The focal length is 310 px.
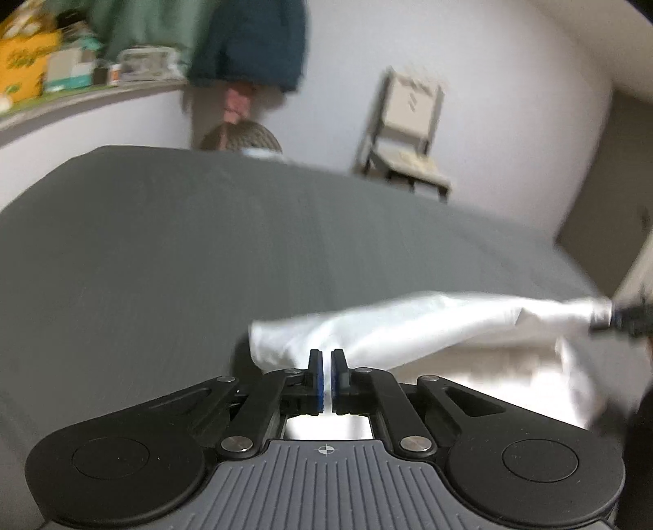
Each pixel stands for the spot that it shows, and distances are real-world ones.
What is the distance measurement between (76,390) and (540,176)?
294.0 cm

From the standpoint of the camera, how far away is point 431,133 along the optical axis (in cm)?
171.4

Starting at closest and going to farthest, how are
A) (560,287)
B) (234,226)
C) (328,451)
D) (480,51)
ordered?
(328,451), (234,226), (560,287), (480,51)

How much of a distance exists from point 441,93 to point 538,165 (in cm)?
112.6

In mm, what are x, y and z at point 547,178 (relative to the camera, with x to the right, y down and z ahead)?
(1942, -954, 2057)

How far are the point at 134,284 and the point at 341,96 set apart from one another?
68.09 inches

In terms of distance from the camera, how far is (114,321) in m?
0.257

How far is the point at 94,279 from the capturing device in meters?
0.289

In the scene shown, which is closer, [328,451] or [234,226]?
[328,451]

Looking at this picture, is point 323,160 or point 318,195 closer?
point 318,195

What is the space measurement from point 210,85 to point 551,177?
2.681 meters

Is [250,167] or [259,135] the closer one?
[250,167]

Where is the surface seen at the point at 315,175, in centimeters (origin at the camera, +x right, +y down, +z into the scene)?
(-2.6, -27.4, 72.2)

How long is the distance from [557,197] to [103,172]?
317.5cm

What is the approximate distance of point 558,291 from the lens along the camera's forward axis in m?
0.562

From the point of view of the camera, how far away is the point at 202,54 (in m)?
0.962

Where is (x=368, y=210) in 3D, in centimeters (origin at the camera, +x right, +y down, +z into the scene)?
(8.8, -15.7, 61.8)

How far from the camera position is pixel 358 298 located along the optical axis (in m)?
0.382

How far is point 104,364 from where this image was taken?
21.9cm

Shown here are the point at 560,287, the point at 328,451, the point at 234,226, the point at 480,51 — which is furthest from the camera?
the point at 480,51

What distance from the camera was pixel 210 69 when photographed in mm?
1019

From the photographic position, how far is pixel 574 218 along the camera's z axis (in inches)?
89.99

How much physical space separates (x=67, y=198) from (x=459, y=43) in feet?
7.225
